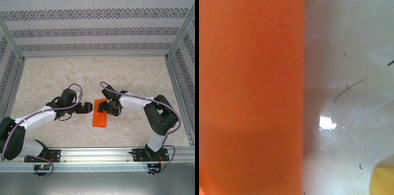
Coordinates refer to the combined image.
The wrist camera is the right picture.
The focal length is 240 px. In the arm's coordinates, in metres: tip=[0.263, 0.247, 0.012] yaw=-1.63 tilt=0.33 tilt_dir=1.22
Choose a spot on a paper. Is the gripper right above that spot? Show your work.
Paper: at (213, 59)
Where the gripper would land: (290, 170)
Offset right in the image ≈ -0.029 m
Offset up in the image ≈ 0.044 m
Image right, in the arm's axes = (cos(yaw), sin(yaw)) = (cos(-1.63), sin(-1.63)) = (-0.059, -0.998)
Image up, in the arm's axes = (-sin(yaw), cos(yaw)) = (0.998, -0.059)
Move = offset right * image right + offset up * image up = -0.029 * (-0.059, -0.998) + 0.044 * (0.998, -0.059) = (0.046, 0.026) m
New position = tip + move = (0.263, 0.247) + (0.046, 0.026) = (0.309, 0.273) m
Length of the move = sqrt(0.046^2 + 0.026^2) = 0.053 m
Lined up (within 0.02 m)? 0.053 >= 0.02, so no
